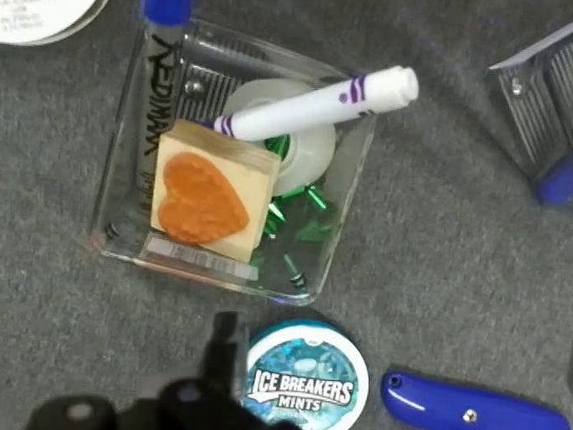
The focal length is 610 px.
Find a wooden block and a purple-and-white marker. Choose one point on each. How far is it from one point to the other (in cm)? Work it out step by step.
Wooden block: pixel (214, 180), depth: about 26.0 cm
Purple-and-white marker: pixel (377, 92), depth: about 23.1 cm
Offset across the image: about 7.2 cm
Depth offset = 26.0 - 23.1 = 2.9 cm
Distance = sqrt(offset across the image^2 + depth offset^2) = sqrt(7.2^2 + 2.9^2) = 7.8 cm
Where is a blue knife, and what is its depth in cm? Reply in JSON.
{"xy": [470, 412], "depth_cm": 37.3}
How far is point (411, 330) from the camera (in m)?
0.37
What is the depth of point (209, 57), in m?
0.28
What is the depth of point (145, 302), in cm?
33.8
